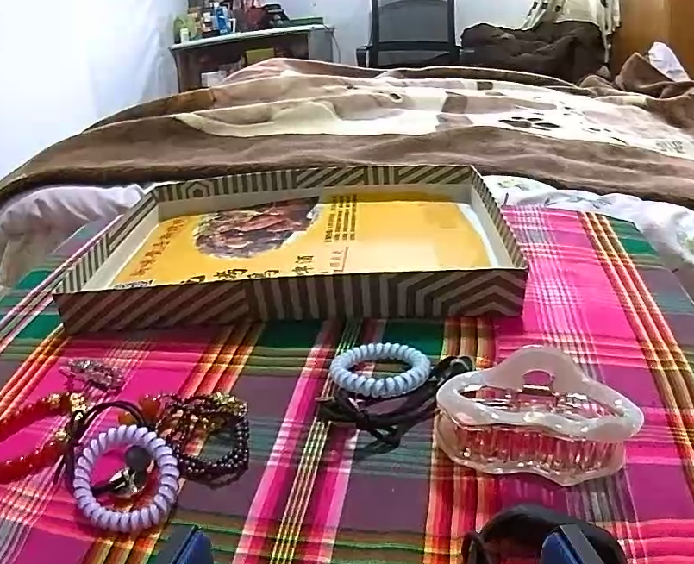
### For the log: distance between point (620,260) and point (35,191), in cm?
~86 cm

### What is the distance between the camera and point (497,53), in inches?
~90 in

